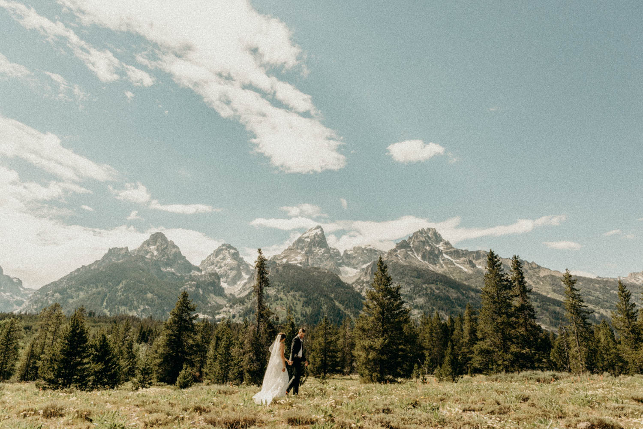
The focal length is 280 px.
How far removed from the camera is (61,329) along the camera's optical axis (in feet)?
100

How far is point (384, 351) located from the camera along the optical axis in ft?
96.0

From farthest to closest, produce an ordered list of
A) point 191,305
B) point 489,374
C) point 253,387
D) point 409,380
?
1. point 191,305
2. point 489,374
3. point 409,380
4. point 253,387

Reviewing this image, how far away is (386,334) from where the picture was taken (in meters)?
29.7

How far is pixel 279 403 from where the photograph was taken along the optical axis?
10.5 m

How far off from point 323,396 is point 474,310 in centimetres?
5715

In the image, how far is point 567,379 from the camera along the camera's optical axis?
59.1 ft

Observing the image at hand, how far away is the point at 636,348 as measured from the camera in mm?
39906

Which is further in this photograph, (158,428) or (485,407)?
(485,407)

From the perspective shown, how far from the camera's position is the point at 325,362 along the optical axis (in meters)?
59.2

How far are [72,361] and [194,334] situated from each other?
12.5 meters

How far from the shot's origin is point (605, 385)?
15055 millimetres

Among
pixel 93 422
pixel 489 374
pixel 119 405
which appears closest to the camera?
pixel 93 422

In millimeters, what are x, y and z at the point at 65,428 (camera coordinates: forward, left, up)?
(7598, 6909, -5786)

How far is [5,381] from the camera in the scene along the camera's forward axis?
5800 centimetres

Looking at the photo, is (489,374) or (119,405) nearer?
(119,405)

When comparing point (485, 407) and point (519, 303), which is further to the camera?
point (519, 303)

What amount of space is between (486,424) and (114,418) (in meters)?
10.8

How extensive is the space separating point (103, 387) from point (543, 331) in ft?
179

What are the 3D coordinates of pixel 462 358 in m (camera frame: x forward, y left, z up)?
(58.00, -29.14, -29.58)

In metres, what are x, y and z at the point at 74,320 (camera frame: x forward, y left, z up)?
(30.72, 26.95, -11.59)

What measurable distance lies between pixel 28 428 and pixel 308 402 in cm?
780

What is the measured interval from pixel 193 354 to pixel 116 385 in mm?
9396
